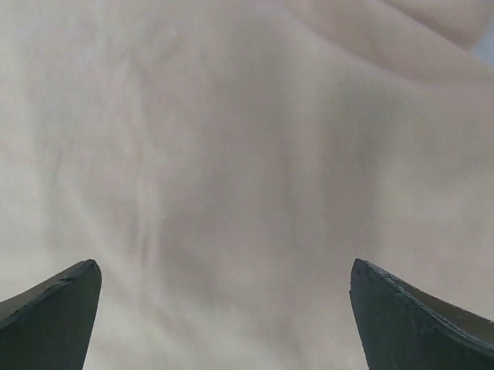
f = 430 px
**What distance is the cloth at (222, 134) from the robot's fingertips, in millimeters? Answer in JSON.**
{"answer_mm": 69}

